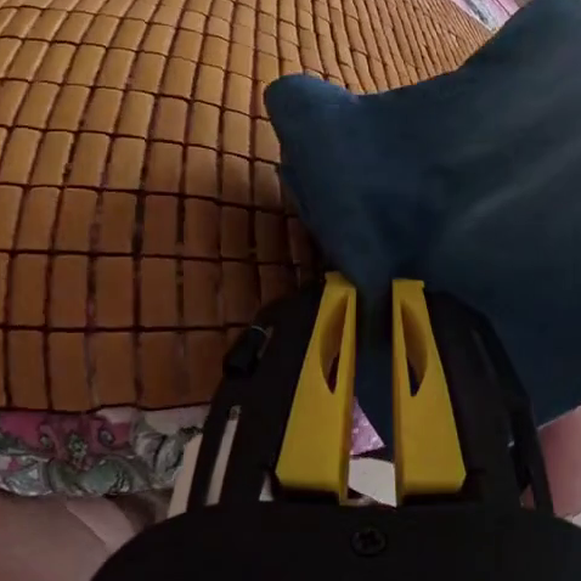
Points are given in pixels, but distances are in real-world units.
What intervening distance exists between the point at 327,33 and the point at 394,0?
308 mm

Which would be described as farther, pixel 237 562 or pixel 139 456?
pixel 139 456

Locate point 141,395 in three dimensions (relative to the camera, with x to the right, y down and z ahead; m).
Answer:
(-0.092, 0.062, 0.198)

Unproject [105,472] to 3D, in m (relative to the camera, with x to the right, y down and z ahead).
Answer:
(-0.131, 0.119, 0.202)

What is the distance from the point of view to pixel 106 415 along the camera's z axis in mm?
190

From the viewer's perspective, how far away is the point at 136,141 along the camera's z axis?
23.6 cm

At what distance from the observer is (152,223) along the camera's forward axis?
0.744 ft

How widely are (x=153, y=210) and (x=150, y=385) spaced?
0.113 meters

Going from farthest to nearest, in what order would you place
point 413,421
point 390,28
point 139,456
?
1. point 390,28
2. point 139,456
3. point 413,421

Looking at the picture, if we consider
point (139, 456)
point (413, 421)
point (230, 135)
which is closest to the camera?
point (413, 421)

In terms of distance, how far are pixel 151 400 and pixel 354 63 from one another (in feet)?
1.439

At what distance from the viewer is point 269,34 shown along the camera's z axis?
33.3 cm

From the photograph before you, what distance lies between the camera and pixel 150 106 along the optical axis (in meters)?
0.246

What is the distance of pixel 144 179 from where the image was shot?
0.232 meters

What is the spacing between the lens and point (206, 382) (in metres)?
0.214

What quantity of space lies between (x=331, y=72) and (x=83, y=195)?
0.979ft

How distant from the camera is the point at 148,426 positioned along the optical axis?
0.202m

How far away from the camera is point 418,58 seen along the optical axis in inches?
18.78

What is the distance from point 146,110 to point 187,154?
0.054 meters

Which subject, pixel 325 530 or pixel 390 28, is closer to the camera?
pixel 325 530

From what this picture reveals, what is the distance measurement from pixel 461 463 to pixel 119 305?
0.668 feet

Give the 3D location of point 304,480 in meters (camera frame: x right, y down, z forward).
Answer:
(0.001, 0.038, 0.064)

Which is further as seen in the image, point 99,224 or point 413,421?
point 99,224
